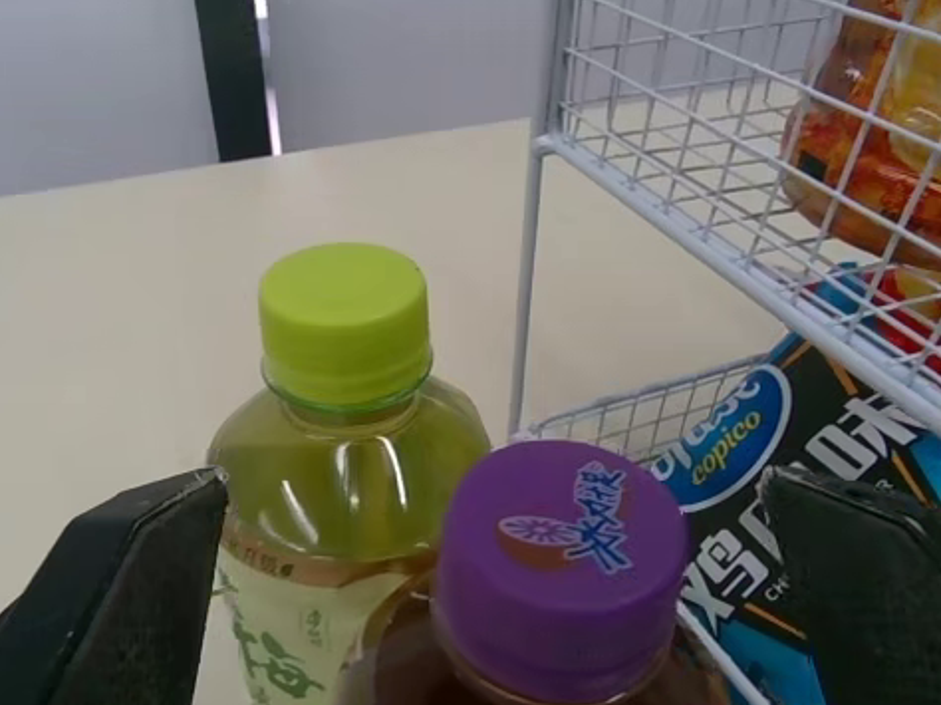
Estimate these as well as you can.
Operator: If the arm drove the camera straight at either of the purple cap at [562, 561] or the yellow-capped bottle at [346, 457] at the same speed, which would leave less time to stop before impact?
Robot: The purple cap
Operator: Which way, left or right in the image, would the yellow cap at [342, 306] be shoved if the purple cap at [562, 561] were pushed straight into it?
Robot: Left
Operator: Switching sharp focus from the yellow-capped bottle at [346, 457] to the purple cap at [562, 561], should the focus distance move nearer or farther?
Robot: Nearer
